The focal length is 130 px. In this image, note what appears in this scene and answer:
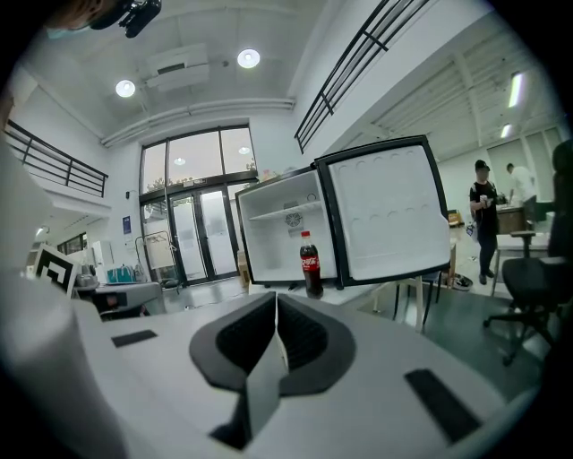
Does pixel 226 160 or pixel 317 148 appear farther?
pixel 226 160

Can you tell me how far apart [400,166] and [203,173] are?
4.080m

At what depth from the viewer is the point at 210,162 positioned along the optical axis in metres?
3.327

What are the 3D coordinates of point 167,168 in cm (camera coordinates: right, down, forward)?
(-323.8, -172.4, 302.3)

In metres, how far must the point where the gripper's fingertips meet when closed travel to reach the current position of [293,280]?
0.481

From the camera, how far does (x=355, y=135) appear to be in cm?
215.0

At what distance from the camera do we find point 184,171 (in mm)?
3146

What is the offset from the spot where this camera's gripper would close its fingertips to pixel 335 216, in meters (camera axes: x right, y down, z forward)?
(0.184, -0.094, 0.318)

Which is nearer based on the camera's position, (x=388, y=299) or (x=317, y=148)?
(x=388, y=299)

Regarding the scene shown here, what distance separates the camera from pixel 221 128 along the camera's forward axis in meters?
3.430

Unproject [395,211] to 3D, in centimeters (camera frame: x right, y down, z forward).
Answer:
(34.8, -5.5, 34.0)

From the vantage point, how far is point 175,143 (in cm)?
308.6

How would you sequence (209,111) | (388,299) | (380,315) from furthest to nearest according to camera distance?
(209,111), (388,299), (380,315)

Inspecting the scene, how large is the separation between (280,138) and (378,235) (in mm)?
4204

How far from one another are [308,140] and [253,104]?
2051 millimetres

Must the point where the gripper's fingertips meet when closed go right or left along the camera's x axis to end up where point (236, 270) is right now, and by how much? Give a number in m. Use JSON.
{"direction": "left", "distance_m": 1.159}

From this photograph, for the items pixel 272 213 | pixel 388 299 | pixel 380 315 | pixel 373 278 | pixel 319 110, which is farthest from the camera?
pixel 319 110

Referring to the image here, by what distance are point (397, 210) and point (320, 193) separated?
274 millimetres

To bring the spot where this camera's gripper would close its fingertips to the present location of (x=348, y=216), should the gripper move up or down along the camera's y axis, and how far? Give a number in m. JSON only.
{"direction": "up", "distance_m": 0.094}

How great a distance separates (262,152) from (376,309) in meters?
4.059

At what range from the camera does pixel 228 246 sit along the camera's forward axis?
3370mm

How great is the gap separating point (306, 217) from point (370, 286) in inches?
17.65

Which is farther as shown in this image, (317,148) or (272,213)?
(317,148)

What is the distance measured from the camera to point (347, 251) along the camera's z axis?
41.2 cm

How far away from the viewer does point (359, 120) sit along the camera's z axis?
162.1 cm

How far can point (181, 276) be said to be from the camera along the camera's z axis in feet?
9.901

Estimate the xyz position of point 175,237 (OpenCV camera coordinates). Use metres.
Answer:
(-2.780, 0.209, 3.028)
